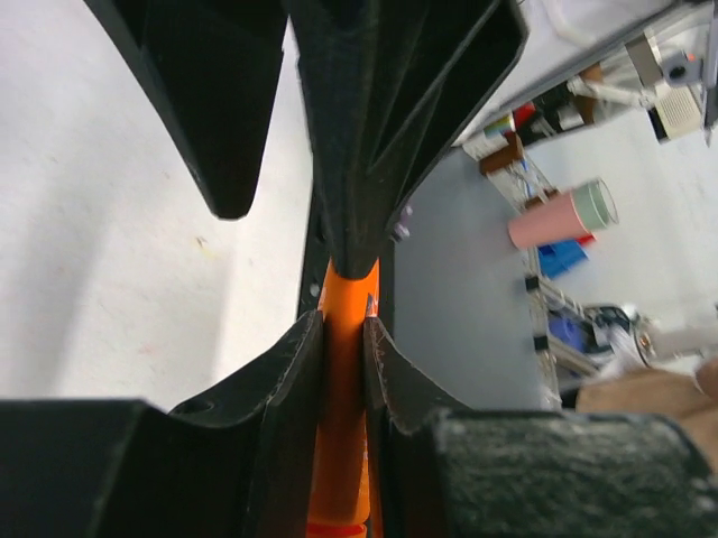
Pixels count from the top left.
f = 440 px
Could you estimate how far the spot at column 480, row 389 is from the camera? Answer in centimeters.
Its depth is about 61.2 centimeters.

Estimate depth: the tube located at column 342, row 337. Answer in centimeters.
13.7 centimeters or so.

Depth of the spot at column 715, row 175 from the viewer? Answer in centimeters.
Estimated at 207.4 centimeters.

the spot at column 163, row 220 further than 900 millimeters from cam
nope

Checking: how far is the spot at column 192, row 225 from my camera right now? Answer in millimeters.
It's roughly 371 millimeters from the lens.

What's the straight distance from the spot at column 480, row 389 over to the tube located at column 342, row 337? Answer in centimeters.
Roughly 52.6 centimeters.

